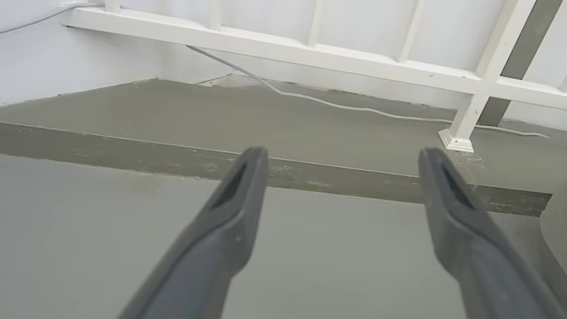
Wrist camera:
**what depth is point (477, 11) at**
89.6 cm

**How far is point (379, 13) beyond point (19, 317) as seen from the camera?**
38.5 cm

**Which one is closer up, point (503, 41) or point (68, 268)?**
Point (68, 268)

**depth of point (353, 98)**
98.2 cm

